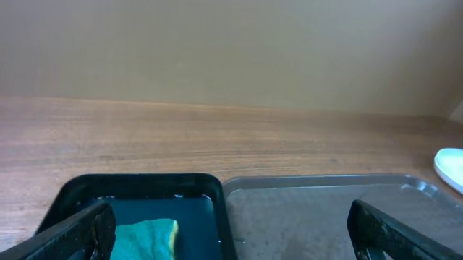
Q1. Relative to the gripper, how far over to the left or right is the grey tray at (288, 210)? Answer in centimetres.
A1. 8.2 cm right

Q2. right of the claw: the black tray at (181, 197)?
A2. no

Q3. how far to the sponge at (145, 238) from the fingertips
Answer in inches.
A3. 7.0 in

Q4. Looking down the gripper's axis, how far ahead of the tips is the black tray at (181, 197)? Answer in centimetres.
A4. 17.6 cm

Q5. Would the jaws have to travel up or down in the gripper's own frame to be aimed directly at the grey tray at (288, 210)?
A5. down

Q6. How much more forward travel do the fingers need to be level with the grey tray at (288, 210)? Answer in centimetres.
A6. 18.1 cm

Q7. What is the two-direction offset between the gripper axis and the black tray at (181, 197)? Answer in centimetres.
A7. 6.8 cm left / 15.0 cm down

